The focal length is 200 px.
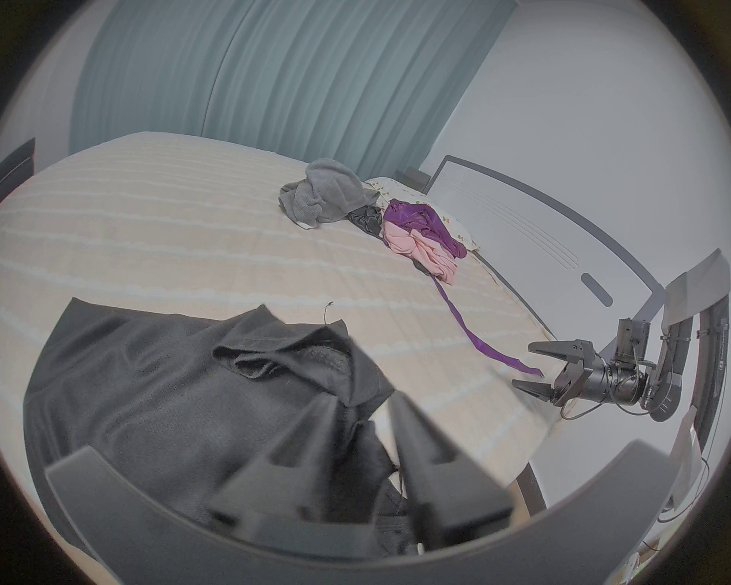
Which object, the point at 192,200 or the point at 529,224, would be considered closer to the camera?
the point at 192,200

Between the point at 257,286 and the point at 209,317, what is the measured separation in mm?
68

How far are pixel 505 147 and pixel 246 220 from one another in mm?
1319

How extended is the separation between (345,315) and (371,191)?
44.4cm

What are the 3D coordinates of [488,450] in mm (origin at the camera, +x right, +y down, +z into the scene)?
(146, 187, 170)

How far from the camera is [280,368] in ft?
0.51

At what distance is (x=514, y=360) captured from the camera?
337 millimetres

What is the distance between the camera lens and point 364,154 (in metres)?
1.36

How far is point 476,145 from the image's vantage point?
0.99 metres

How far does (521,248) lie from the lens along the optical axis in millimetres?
731

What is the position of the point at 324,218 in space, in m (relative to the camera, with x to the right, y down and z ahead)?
(-0.090, -0.169, 0.424)

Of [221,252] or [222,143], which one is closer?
[221,252]

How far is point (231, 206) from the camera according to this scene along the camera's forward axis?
313 mm

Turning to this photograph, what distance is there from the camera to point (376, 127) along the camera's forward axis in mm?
1212

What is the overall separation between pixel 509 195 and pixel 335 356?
112.0 cm

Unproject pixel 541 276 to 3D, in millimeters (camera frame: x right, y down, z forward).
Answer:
(722, -69, 640)

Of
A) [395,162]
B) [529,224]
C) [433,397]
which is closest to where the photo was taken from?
[433,397]

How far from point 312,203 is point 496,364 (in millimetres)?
464

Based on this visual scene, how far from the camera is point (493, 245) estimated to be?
867 millimetres

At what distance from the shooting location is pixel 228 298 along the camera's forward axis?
184mm

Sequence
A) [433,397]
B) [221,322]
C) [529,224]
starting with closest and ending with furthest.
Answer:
[221,322] → [433,397] → [529,224]

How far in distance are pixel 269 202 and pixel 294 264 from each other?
0.768ft

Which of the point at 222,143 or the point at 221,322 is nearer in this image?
the point at 221,322
